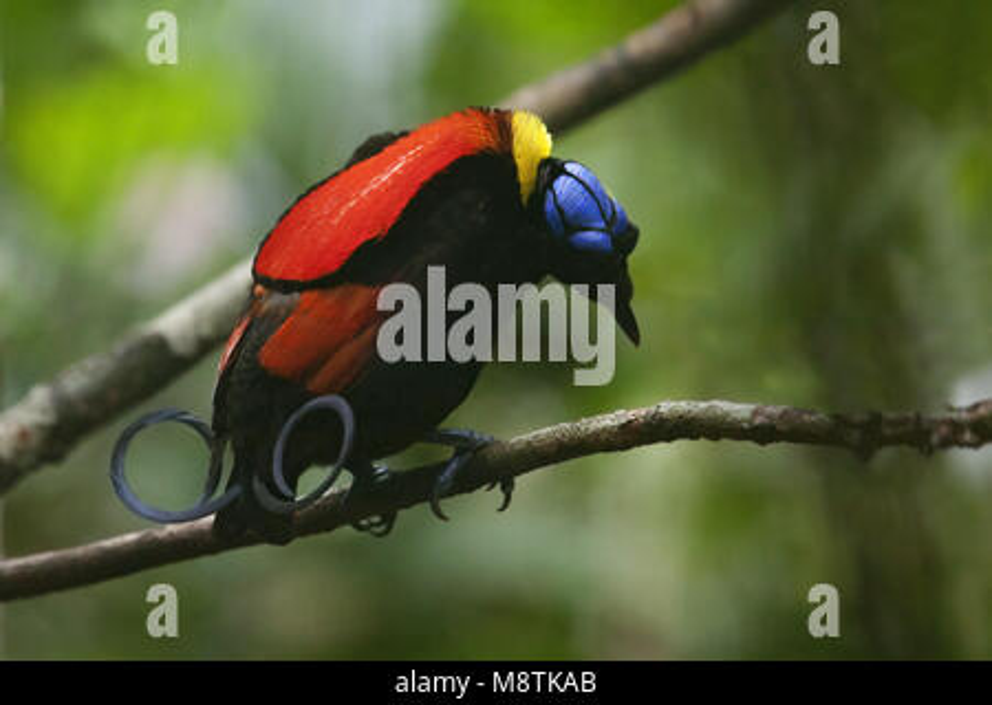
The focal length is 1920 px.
[INFO] est. distance the red bird located at (340, 280) to the spot at (796, 428): 11.3 cm.
[INFO] est. distance the spot at (616, 87) to the spot at (305, 243): 12.5 cm.
[INFO] depth to the red bird located at (340, 280): 43.2 cm.
[INFO] the spot at (616, 87) depth value: 53.0 cm.
